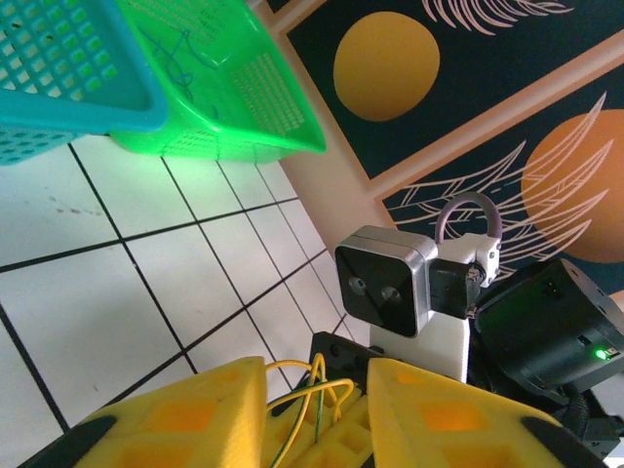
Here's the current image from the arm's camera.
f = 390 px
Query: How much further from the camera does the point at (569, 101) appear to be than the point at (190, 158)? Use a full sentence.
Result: The distance from the camera to the point at (569, 101) exceeds that to the point at (190, 158) by 13.6 cm.
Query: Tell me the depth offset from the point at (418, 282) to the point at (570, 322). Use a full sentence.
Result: How much farther the point at (570, 322) is than the point at (418, 282) from the camera: 3.4 cm.
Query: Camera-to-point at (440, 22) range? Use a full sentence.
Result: The point at (440, 22) is at a depth of 61.7 cm.
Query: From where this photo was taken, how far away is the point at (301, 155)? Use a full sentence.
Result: The distance from the camera to the point at (301, 155) is 73.0 cm.
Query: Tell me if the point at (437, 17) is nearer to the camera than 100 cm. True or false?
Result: true
